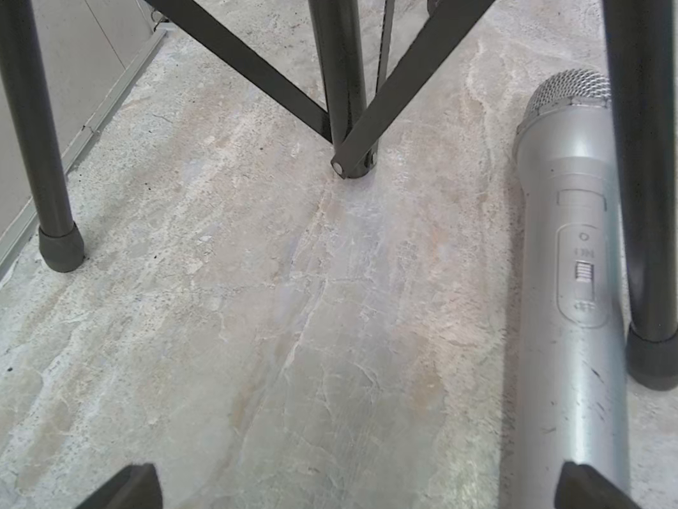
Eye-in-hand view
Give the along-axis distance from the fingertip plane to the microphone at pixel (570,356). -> 4.2 centimetres.
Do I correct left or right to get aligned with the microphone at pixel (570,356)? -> Right.
